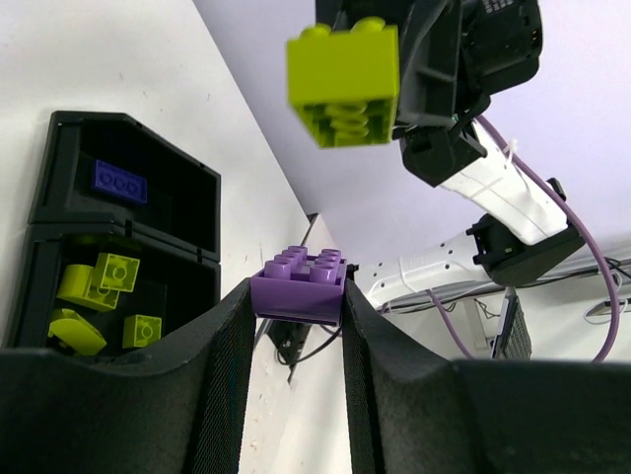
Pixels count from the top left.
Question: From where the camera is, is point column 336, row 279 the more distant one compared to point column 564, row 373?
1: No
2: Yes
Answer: 2

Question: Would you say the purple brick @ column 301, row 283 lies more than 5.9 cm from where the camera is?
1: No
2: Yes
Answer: 2

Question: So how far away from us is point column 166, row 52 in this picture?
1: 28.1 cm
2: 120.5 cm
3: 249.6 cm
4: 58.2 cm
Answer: 4

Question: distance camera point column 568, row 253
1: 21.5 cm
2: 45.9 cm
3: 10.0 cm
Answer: 2

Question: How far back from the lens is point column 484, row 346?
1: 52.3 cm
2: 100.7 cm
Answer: 2

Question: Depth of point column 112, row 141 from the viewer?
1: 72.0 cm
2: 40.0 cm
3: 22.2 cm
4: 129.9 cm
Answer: 2

